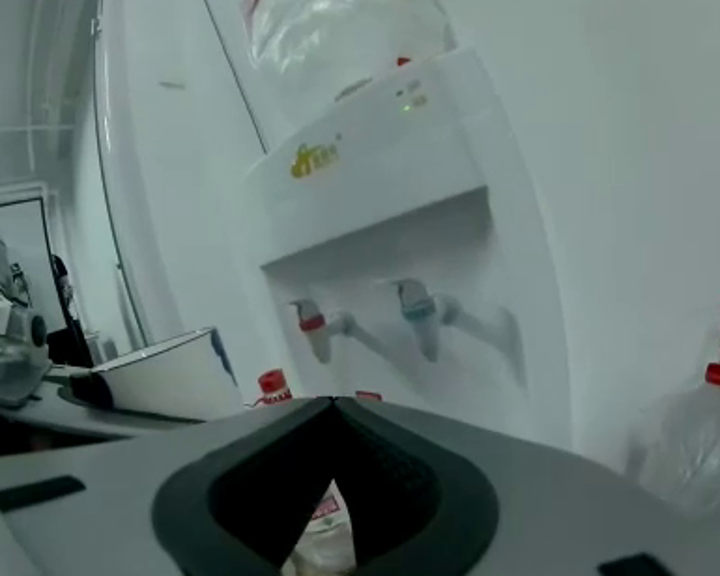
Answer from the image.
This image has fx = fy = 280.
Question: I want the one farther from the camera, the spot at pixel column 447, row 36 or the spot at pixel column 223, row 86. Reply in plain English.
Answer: The spot at pixel column 223, row 86 is further away.

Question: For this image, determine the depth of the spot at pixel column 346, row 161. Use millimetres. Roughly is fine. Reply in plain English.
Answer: I'd estimate 201mm.

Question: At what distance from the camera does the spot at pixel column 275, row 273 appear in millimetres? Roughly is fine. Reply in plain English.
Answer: Depth: 293mm.

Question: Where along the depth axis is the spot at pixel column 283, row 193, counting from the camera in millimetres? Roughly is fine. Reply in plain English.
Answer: Estimated at 243mm.

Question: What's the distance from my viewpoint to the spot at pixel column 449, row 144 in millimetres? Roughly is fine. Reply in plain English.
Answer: It's 162mm away.

